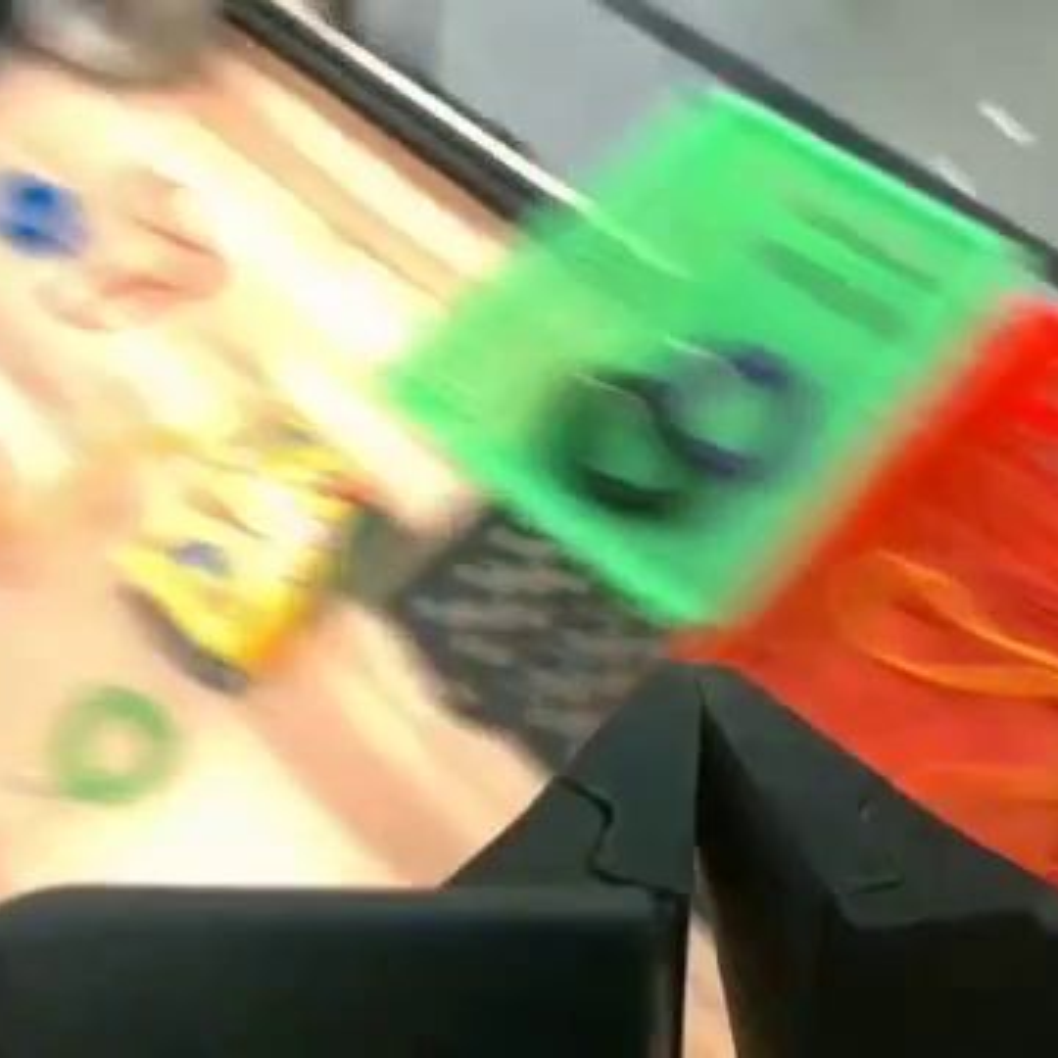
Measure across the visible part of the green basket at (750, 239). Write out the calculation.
Real size ≈ 14.6 cm
Edge pixels: (534, 522), (856, 159)
Size in the image = sqrt((856 - 534)^2 + (522 - 159)^2) = 485 px
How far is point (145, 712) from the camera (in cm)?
41.1
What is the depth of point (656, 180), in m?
0.300
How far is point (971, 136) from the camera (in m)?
1.703
